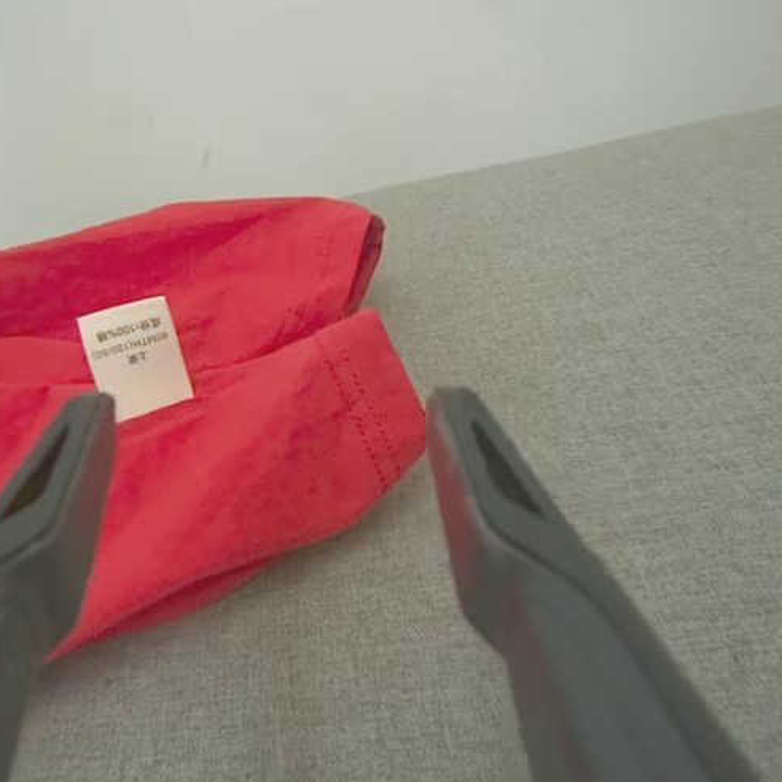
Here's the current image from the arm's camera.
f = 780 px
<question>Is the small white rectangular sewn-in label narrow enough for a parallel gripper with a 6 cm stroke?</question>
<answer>yes</answer>
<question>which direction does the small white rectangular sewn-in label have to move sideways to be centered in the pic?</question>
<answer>right</answer>
